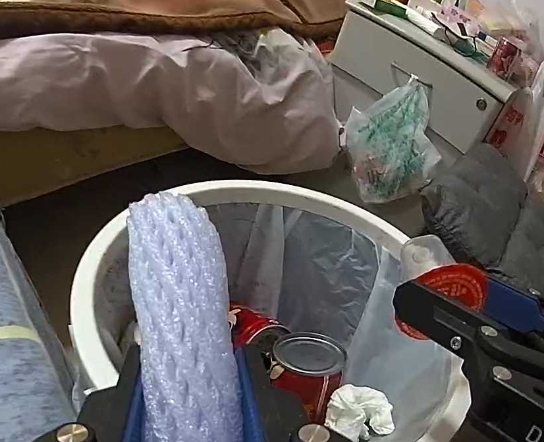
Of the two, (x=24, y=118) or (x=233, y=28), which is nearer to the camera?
(x=24, y=118)

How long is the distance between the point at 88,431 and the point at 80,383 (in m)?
0.11

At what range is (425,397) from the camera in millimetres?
221

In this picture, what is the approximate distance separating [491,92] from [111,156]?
0.70 m

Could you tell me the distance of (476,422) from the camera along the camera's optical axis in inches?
3.91

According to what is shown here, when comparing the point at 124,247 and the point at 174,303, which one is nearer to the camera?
the point at 174,303

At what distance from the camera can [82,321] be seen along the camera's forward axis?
171 millimetres

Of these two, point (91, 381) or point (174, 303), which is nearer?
point (174, 303)

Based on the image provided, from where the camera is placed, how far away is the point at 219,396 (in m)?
0.10

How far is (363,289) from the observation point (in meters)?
0.32

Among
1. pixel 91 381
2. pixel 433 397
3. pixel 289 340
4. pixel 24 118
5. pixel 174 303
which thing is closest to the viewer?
pixel 174 303

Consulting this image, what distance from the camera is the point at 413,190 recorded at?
2.594 feet

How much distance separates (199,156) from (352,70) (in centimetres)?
38.8

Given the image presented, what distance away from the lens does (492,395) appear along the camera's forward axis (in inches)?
3.80

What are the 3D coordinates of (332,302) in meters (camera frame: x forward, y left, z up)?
(0.341, -0.053, -0.069)

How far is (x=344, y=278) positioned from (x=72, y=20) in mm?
486

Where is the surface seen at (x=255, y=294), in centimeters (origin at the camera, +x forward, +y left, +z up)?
(35.2, 1.4, -6.4)

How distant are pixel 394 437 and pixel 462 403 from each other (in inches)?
1.96

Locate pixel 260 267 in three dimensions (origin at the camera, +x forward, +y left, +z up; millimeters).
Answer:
(341, 10, -39)

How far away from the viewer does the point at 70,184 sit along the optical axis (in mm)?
603

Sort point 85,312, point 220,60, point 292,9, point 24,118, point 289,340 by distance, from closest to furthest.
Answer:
point 85,312 → point 289,340 → point 24,118 → point 220,60 → point 292,9

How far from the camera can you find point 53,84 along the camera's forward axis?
45.2cm

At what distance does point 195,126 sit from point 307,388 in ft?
1.77
